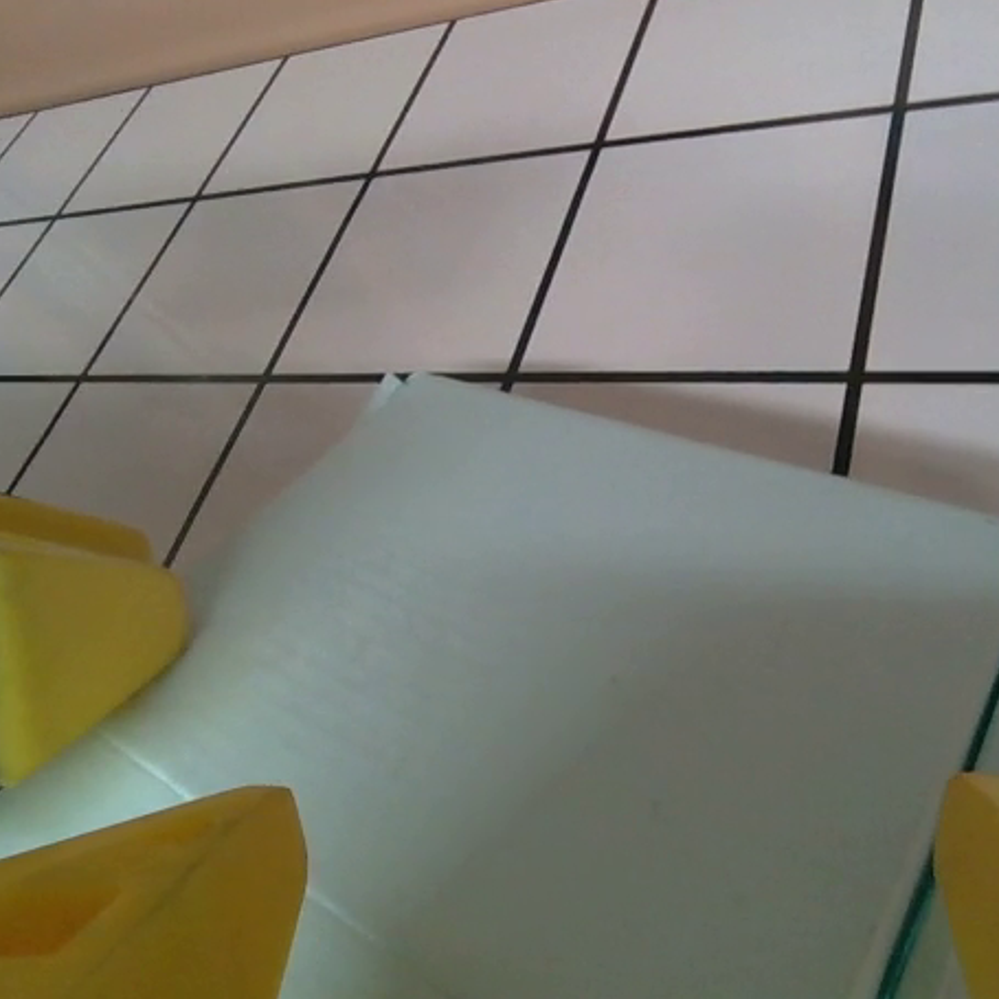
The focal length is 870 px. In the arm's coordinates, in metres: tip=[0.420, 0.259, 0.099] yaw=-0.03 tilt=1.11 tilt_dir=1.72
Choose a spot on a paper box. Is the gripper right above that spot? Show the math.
Paper box: pixel (598, 697)
Spot straight below the gripper: (679, 875)
Error right in the image ~ -0.012 m
Error up in the image ~ 0.027 m
Image right, in the arm's axes = (cos(yaw), sin(yaw)) = (cos(-0.03), sin(-0.03)) = (1.000, -0.030)
Image up, in the arm's axes = (-sin(yaw), cos(yaw)) = (0.030, 1.000)
Move = error right * image right + error up * image up = -0.012 * (1.000, -0.030) + 0.027 * (0.030, 1.000) = (-0.011, 0.027) m
New position = tip + move = (0.420, 0.259) + (-0.011, 0.027) = (0.409, 0.286) m
Distance to move = sqrt((-0.011)**2 + 0.027**2) = 0.029 m
Lined up (within 0.02 m)? 0.029 >= 0.02, so no
